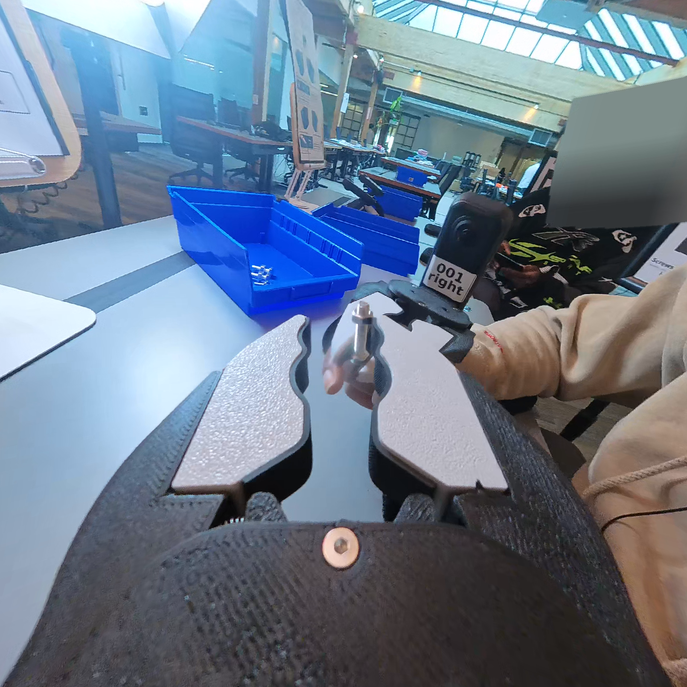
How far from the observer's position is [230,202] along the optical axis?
59.2 cm

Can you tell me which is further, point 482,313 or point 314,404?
point 482,313

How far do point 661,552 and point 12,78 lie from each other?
633 mm

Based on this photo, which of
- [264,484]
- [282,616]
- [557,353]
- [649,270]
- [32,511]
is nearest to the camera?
[282,616]

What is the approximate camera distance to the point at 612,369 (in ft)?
1.15

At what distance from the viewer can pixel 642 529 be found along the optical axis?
23.4 cm

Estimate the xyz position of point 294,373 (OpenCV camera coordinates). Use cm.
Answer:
(-1.5, 0.9, 9.4)

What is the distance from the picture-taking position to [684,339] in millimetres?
278

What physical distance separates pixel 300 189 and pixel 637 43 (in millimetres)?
6967

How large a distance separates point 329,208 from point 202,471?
36.55 inches

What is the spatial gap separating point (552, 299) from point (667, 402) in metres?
0.72

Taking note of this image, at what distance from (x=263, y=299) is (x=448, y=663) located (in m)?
0.41

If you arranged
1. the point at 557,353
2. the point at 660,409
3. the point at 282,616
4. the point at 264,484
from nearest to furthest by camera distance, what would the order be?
the point at 282,616
the point at 264,484
the point at 660,409
the point at 557,353

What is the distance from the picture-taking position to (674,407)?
9.89 inches

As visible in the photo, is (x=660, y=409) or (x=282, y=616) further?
(x=660, y=409)

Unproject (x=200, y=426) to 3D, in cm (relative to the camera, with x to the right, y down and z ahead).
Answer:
(-3.6, 2.0, 7.6)

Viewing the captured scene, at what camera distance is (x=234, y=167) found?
4.63m

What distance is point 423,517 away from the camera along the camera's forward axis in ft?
0.19

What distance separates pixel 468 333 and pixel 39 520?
315 mm

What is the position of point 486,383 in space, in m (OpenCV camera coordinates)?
(0.167, 0.044, 0.358)

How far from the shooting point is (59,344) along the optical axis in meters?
0.31

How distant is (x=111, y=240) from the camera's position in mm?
525
